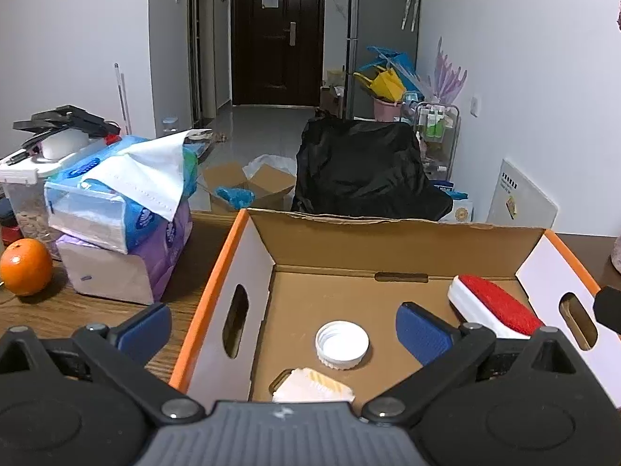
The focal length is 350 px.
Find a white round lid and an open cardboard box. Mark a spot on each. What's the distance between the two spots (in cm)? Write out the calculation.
White round lid: at (342, 344), depth ≈ 25.4 cm
Open cardboard box: at (400, 244), depth ≈ 32.9 cm
Gap across the image ≈ 9.8 cm
Depth gap = 32.9 − 25.4 = 7.5 cm
Total distance = √(gap across the image² + depth gap²) = √(9.8² + 7.5²) = 12.3 cm
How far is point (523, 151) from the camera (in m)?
1.064
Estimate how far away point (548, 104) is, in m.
0.883
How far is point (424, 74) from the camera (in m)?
2.240
